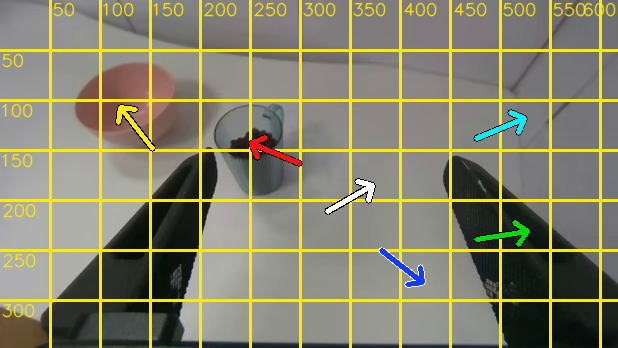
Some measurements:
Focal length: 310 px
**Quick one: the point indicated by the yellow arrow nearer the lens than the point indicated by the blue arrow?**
No.

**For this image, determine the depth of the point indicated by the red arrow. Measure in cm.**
42.0cm.

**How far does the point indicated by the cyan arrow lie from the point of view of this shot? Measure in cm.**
50.2cm.

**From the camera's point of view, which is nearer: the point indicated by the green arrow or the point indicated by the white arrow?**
The point indicated by the green arrow.

